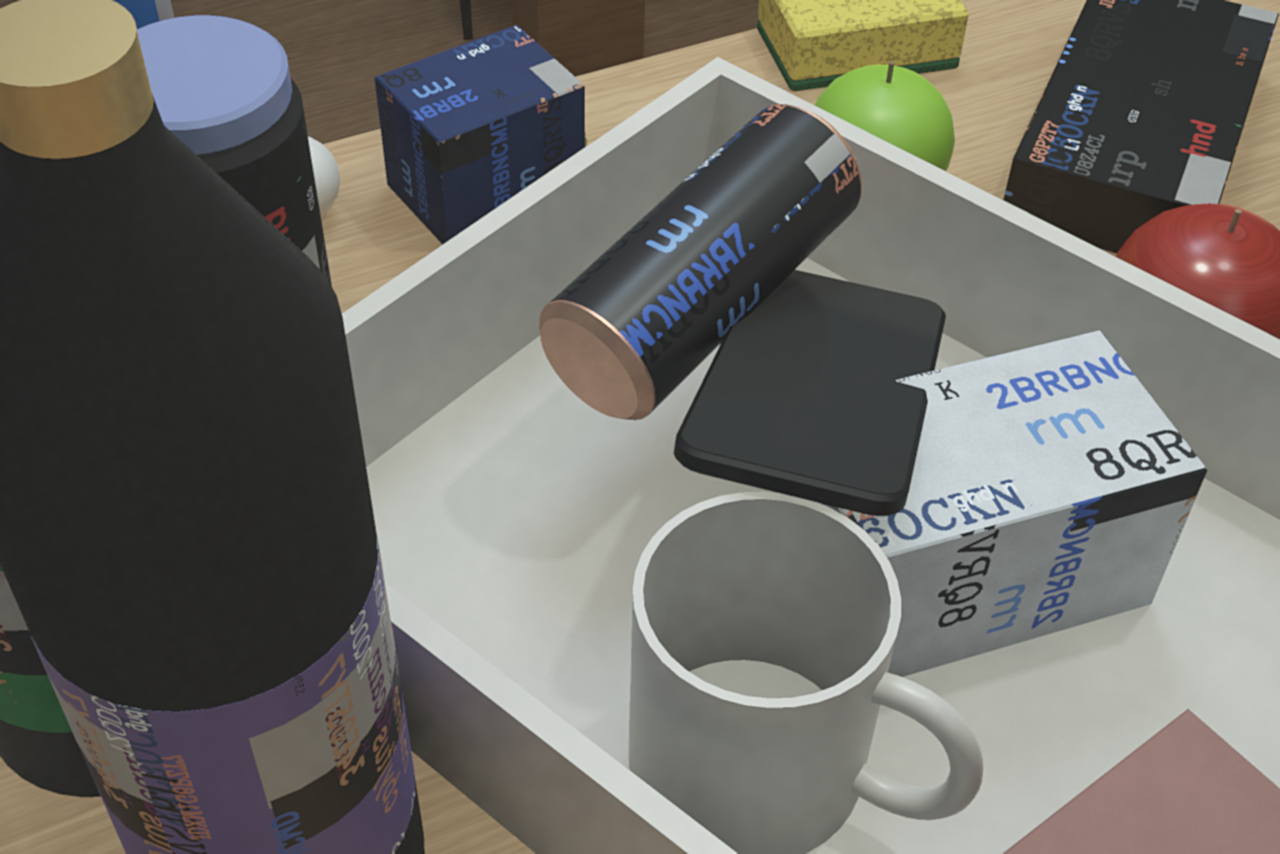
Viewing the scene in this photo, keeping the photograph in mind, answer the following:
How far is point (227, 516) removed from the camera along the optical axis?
0.340 m

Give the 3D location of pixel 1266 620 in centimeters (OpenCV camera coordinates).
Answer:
(22.9, 7.1, 59.5)

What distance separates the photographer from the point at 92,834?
53.1cm

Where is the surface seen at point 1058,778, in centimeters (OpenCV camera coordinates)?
(14.1, 11.8, 54.9)

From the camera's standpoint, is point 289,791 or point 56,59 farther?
point 289,791

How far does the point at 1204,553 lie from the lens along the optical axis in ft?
2.021

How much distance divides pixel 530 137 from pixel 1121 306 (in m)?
0.262

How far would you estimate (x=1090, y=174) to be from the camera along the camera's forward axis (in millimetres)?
716

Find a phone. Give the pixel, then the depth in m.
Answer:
[818, 395], 0.551 m

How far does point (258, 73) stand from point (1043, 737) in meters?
0.367

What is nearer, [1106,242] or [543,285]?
[543,285]

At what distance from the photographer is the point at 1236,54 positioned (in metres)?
0.780

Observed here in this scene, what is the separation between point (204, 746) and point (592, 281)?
0.232 metres

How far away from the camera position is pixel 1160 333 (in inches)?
24.24

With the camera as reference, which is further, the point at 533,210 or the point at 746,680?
the point at 533,210

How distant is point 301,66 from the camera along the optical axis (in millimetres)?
2388

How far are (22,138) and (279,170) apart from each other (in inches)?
12.28

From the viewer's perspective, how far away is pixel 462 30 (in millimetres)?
2459
